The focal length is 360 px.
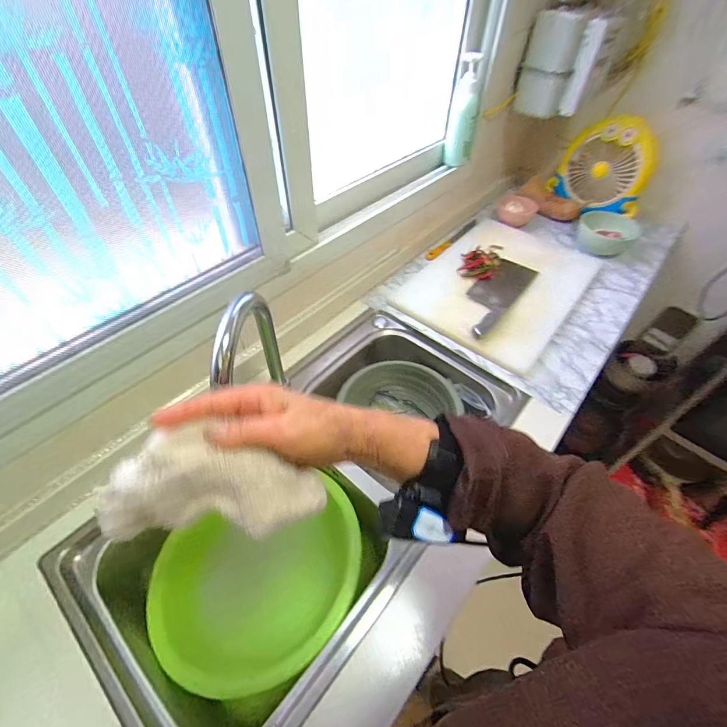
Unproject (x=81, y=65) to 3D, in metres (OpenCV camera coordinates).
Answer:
(-0.273, -0.289, 0.352)

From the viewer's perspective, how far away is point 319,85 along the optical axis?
2.700 ft

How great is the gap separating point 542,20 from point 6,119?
1041mm

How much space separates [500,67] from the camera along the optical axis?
0.92m

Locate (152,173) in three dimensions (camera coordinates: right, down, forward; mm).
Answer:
(-258, -232, 445)

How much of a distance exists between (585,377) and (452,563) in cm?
46.3

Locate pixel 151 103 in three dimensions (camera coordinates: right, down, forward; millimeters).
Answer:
(-239, -293, 410)

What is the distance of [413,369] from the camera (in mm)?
828

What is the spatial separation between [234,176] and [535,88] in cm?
83.7

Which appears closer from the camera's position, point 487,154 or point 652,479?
point 487,154

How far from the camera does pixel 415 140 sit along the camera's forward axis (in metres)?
0.93

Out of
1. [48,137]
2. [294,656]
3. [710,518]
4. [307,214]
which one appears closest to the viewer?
[48,137]

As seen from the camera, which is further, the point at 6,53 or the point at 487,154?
the point at 487,154

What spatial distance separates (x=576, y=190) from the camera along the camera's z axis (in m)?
1.07

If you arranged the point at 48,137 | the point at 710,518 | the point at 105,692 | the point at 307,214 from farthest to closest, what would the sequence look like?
the point at 710,518, the point at 307,214, the point at 105,692, the point at 48,137

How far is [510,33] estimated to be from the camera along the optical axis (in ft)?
2.86

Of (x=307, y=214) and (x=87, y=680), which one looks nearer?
(x=87, y=680)

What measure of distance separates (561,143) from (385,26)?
609 millimetres

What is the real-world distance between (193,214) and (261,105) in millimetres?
168

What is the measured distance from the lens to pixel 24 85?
33.2 centimetres

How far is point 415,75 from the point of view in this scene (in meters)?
0.85

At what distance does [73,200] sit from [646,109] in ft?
4.21

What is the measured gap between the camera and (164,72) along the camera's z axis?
15.95 inches
